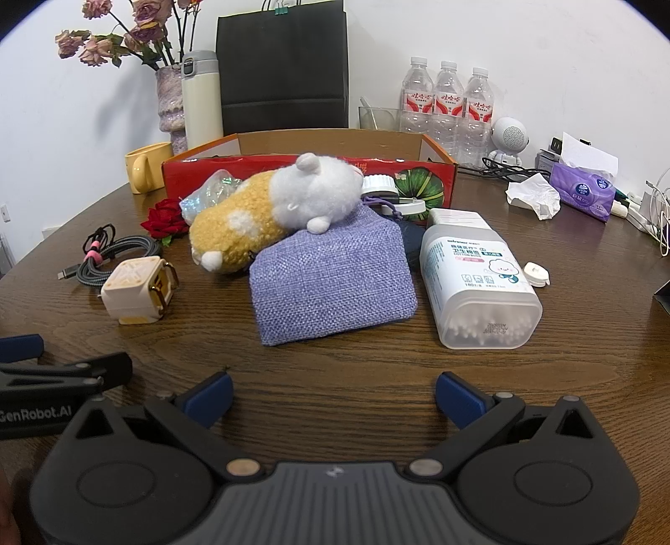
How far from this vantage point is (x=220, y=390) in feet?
0.388

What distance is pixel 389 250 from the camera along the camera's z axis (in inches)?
7.63

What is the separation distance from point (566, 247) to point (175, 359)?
41.6 cm

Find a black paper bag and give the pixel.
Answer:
(282, 63)

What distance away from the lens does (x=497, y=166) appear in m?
0.537

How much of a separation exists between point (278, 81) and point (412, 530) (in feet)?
2.020

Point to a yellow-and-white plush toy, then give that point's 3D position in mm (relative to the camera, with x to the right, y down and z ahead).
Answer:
(272,214), at (-49, -68, 223)

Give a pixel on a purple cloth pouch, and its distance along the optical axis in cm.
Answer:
(330, 281), 18.5 cm

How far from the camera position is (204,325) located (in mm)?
196

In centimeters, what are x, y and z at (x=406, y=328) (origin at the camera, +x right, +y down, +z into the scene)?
(4.4, 1.6, 19.6)

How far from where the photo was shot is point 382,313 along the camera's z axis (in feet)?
0.620

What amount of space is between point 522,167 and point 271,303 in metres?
0.633

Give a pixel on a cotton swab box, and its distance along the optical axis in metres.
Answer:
(478,276), 0.167 metres

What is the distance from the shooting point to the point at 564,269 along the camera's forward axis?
0.261m

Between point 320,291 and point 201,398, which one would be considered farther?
point 320,291

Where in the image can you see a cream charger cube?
(136, 291)

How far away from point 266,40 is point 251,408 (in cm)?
59.6

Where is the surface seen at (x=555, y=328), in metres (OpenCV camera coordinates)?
(0.165, 0.018, 0.194)

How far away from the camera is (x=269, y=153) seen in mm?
488

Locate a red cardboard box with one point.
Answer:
(251,169)

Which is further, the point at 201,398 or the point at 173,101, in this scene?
the point at 173,101

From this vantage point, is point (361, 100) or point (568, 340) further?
point (361, 100)

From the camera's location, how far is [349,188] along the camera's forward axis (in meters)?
0.198
